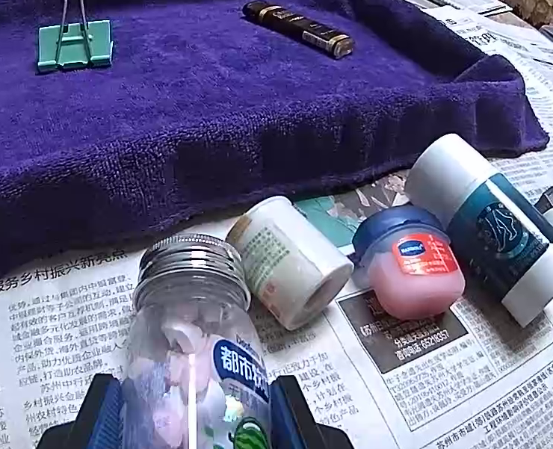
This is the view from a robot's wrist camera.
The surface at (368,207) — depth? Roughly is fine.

19 centimeters

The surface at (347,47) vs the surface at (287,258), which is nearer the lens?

the surface at (287,258)

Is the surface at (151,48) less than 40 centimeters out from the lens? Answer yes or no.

yes

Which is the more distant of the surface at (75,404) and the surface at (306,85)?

the surface at (306,85)

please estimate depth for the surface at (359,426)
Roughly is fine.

12 centimeters

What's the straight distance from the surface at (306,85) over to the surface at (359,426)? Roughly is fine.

18 centimeters

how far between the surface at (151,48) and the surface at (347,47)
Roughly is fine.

12 centimeters

